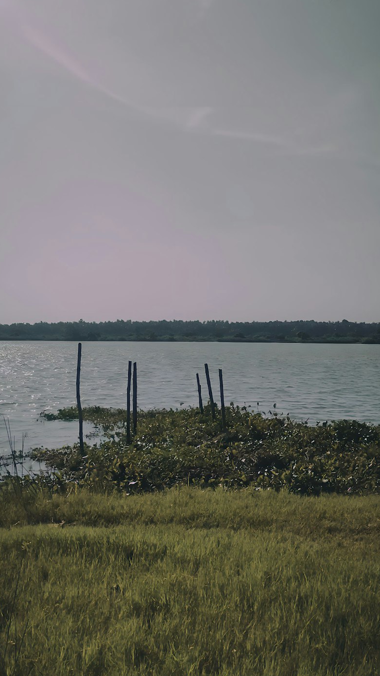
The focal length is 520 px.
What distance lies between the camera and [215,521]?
1062 cm

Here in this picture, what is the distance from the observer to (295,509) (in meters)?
11.5

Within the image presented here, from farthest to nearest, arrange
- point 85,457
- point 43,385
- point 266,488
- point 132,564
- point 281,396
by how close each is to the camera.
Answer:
point 43,385
point 281,396
point 85,457
point 266,488
point 132,564

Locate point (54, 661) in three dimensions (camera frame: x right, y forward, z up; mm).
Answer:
(-1214, 4776, -2887)

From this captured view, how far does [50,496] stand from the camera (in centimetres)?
1327

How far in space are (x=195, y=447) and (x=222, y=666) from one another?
16.4 meters

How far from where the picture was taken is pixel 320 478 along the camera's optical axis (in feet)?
50.8

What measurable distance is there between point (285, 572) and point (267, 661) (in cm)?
212

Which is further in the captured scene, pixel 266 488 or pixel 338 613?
pixel 266 488

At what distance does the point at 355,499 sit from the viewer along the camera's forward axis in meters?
13.1

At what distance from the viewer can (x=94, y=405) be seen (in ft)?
129

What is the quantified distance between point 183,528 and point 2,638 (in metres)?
5.19

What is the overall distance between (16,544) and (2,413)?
96.5 feet

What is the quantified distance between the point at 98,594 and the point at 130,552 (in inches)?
70.0

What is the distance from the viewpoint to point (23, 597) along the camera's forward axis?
238 inches

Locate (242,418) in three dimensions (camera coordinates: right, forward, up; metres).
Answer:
(2.55, 25.20, -3.85)

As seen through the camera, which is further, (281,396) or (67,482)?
(281,396)

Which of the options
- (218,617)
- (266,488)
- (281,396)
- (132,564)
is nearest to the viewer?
(218,617)

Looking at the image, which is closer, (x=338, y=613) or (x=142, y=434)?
(x=338, y=613)

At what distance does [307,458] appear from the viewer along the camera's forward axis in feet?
58.3

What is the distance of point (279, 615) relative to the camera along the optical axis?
224 inches

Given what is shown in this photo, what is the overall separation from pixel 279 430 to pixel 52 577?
660 inches

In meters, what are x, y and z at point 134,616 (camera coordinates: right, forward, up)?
(-0.58, 5.59, -2.92)
